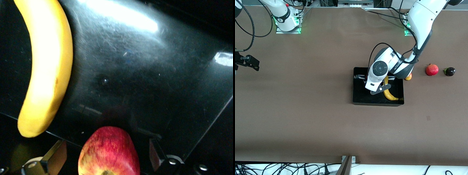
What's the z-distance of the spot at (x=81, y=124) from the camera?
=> Roughly 0.205 m.
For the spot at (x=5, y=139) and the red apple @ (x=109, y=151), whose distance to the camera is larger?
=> The spot at (x=5, y=139).
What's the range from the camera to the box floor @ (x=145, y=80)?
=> Roughly 0.176 m.
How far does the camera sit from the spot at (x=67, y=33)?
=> Roughly 0.147 m.
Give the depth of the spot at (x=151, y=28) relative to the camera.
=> Roughly 0.157 m.
